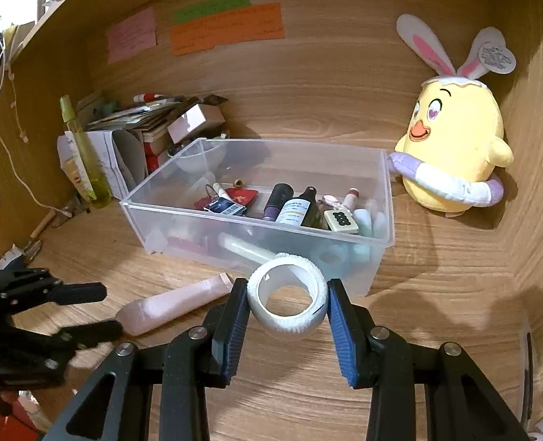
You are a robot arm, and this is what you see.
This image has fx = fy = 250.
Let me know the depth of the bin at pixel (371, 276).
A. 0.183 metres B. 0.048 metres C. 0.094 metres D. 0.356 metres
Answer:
A. 0.183 metres
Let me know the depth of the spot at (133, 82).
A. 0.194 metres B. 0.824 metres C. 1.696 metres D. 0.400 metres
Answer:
D. 0.400 metres
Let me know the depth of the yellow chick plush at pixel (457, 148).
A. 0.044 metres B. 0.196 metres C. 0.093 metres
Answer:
B. 0.196 metres
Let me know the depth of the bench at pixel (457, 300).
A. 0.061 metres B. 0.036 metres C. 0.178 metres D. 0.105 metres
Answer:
C. 0.178 metres
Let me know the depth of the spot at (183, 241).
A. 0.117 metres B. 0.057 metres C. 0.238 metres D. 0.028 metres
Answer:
C. 0.238 metres
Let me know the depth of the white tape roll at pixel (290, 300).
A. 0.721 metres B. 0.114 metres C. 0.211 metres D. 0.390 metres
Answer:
C. 0.211 metres
